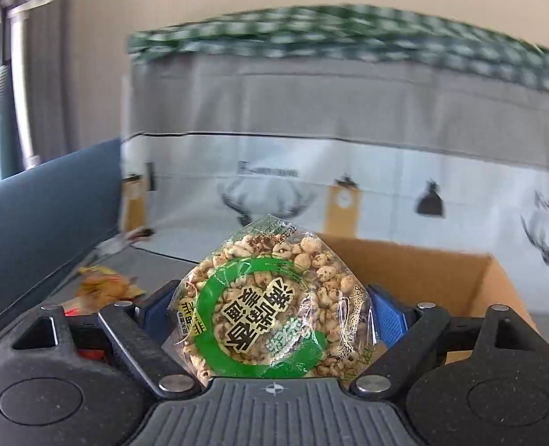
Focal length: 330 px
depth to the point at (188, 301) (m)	0.115
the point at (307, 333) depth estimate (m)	0.107
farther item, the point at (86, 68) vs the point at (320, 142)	point at (86, 68)
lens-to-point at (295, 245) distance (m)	0.126
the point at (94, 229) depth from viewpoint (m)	0.545
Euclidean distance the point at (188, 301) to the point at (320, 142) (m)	0.554
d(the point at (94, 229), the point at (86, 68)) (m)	0.688
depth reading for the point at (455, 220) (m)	0.567
